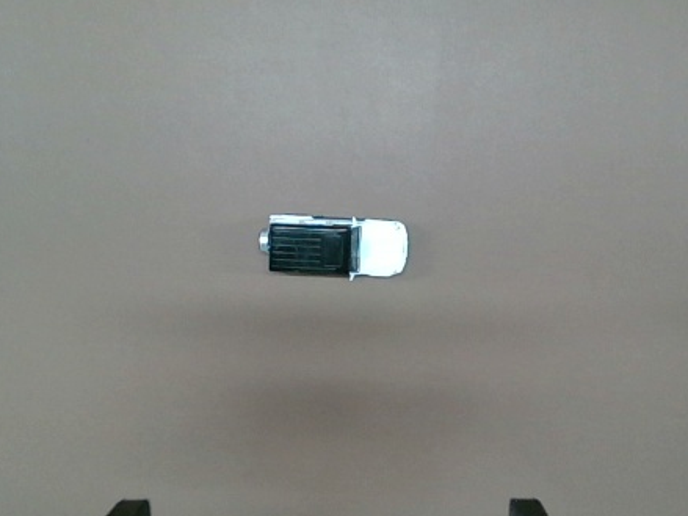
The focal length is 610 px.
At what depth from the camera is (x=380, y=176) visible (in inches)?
22.27

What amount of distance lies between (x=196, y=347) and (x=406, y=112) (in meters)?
0.300

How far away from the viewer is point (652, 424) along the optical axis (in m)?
0.588

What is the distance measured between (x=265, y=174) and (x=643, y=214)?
14.00 inches

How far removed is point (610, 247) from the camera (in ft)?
1.854

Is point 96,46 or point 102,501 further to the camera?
point 102,501

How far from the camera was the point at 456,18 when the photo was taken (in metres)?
0.542

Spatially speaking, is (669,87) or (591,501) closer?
(669,87)

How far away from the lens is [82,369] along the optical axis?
602 millimetres

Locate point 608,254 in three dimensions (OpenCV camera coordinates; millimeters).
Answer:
(252, -3, 566)

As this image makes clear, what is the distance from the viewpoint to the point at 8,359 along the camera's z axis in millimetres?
604

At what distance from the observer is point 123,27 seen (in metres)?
0.555

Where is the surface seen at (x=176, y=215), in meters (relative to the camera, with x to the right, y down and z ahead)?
(-0.156, -0.039, 0.578)

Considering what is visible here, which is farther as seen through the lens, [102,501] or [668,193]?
[102,501]

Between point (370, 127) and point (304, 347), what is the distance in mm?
217

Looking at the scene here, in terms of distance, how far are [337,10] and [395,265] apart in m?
0.232

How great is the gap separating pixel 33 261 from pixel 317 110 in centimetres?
30.5

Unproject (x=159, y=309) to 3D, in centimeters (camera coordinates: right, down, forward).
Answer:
(-17.8, 5.0, 59.1)

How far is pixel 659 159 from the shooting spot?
0.552 m

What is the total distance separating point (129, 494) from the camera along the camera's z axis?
24.39 inches

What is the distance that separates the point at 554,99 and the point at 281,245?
279 millimetres
